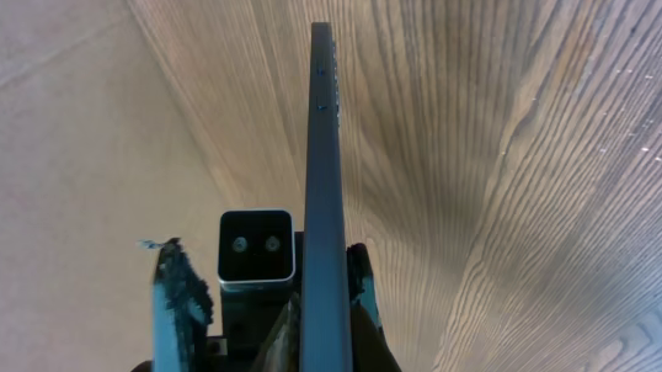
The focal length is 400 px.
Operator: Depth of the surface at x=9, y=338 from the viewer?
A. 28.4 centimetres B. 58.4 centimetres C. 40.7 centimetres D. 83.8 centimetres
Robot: C
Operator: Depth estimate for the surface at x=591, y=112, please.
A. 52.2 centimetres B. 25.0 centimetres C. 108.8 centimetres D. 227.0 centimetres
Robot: B
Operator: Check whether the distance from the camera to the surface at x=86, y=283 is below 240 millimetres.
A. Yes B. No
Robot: B
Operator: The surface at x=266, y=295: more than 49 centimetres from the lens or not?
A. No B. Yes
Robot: A
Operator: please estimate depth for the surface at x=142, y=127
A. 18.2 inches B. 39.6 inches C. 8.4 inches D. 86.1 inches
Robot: A
